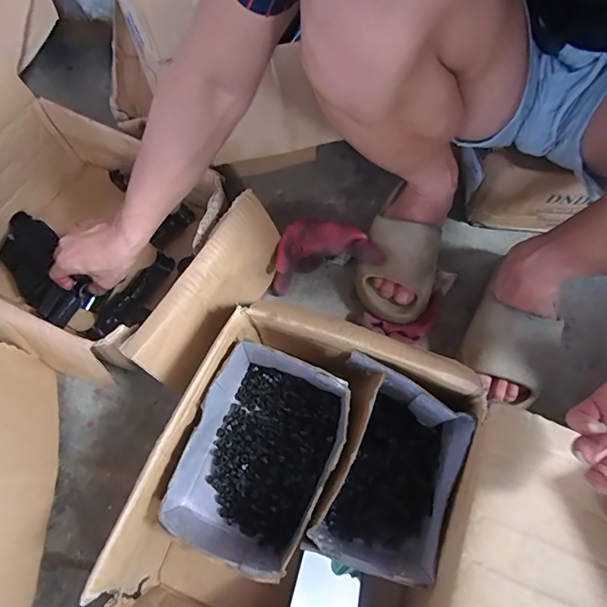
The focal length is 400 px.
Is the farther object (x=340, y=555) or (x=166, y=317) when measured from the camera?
(x=166, y=317)

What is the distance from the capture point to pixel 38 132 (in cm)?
61.6

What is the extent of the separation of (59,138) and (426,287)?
2.052 ft

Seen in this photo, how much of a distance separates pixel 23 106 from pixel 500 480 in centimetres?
78.8

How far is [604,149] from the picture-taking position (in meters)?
0.41

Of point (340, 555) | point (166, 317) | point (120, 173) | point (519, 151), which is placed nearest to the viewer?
point (340, 555)

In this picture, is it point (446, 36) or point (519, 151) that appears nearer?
point (446, 36)

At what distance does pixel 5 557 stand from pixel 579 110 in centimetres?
77.6

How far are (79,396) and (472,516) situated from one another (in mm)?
509

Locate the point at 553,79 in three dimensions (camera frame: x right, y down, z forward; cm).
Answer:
(26.1, -23.4, 41.9)

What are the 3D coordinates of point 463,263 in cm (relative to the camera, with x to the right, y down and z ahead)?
(25.1, -6.4, 63.0)

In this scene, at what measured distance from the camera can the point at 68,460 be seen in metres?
0.52

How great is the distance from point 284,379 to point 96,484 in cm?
27.0

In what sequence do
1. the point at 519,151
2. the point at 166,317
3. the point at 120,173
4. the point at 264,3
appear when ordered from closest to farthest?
the point at 264,3 < the point at 166,317 < the point at 519,151 < the point at 120,173

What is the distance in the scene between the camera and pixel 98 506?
0.50m

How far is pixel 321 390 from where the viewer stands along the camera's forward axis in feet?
1.69

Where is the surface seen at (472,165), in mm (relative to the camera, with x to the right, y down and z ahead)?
(255, -207, 603)

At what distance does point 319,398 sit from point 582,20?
0.46m

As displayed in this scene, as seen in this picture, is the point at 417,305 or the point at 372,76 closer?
the point at 372,76

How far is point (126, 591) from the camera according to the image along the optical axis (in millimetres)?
409

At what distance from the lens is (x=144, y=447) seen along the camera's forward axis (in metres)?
0.52

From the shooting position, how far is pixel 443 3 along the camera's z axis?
0.781 ft

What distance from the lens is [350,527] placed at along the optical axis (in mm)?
474
